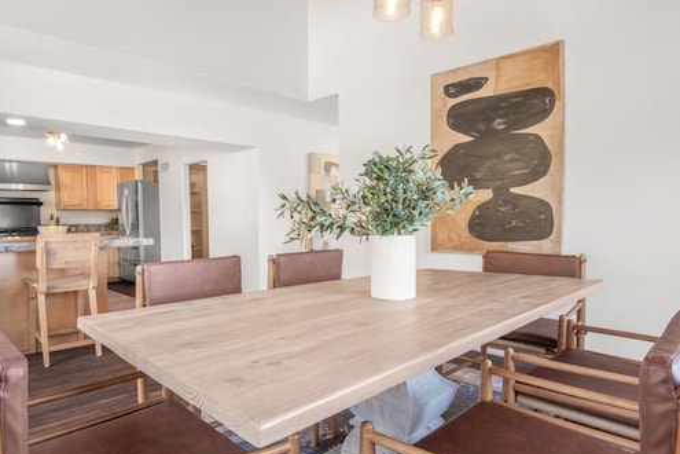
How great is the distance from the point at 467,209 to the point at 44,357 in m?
3.14

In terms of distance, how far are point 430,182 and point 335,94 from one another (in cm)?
281

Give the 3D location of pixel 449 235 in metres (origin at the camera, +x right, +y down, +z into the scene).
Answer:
(0.80, 0.07, 3.26)

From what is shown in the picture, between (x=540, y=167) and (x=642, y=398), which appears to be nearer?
(x=642, y=398)

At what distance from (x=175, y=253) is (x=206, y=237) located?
0.90m

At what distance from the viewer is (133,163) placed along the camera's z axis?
6.78 m

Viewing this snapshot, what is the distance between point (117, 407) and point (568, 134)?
10.1 ft

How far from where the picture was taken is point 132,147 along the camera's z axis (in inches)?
265

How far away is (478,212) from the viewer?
3.10 m

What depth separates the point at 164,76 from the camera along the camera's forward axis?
3.29m

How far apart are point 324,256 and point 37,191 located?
6.15 meters

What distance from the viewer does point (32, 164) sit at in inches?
237

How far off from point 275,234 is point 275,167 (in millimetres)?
759

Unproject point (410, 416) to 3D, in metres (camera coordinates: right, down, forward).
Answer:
(0.25, 0.69, 1.57)

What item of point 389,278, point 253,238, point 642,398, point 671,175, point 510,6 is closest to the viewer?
point 642,398

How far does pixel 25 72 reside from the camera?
120 inches

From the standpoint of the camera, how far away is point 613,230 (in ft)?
8.69

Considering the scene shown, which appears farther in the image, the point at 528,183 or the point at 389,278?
the point at 528,183

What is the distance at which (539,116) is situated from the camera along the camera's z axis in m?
2.86

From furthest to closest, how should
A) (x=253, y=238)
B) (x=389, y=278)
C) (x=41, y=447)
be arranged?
(x=253, y=238), (x=389, y=278), (x=41, y=447)

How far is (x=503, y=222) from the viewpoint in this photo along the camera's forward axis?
2989 millimetres

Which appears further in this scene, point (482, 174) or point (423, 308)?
point (482, 174)

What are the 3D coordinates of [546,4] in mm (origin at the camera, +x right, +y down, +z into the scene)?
(1279, -1387, 2854)
